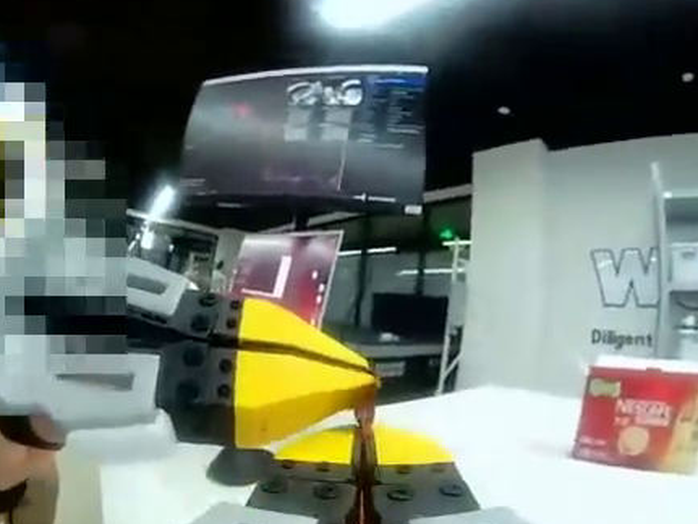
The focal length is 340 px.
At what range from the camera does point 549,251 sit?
2.425 metres

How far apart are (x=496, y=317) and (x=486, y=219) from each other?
2.780 ft

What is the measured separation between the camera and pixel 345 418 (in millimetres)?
649

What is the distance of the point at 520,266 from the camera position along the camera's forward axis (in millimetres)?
2465

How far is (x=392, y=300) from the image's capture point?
3966mm

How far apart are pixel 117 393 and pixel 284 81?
0.808 m

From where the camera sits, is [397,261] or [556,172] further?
[397,261]

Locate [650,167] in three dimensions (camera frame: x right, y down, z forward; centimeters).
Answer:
(237.5, -76.9, 185.4)

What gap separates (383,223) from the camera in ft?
15.048

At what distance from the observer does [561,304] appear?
233.7 centimetres

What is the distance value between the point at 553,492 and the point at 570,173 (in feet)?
9.339

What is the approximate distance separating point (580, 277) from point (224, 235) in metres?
4.465

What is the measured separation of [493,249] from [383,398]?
148.6cm

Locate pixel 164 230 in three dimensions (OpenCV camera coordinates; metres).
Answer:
(-2.566, -0.441, 4.265)

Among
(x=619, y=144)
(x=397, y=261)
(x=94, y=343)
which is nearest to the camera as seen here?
(x=94, y=343)

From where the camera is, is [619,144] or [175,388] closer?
[175,388]

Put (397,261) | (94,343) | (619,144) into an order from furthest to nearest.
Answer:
(397,261)
(619,144)
(94,343)

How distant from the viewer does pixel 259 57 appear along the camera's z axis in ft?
6.783

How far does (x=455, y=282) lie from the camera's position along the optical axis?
2512 millimetres

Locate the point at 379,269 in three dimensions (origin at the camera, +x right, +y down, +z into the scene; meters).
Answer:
(0.401, 0.097, 4.468)

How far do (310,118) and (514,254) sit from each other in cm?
231.7

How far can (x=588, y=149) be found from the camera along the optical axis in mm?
2297

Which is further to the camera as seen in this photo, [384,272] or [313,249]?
[384,272]
